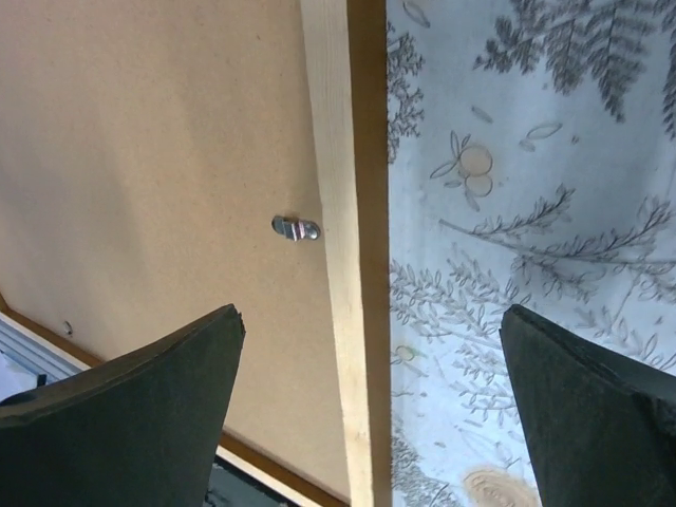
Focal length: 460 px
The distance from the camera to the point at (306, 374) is 0.24m.
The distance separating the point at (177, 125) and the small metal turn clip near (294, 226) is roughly 0.07m.
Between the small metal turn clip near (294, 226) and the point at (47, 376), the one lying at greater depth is the point at (47, 376).
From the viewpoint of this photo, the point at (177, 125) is 0.20m away.
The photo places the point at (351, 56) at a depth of 0.13m.
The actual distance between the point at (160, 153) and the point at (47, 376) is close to 0.49m.
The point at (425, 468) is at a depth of 0.23m.
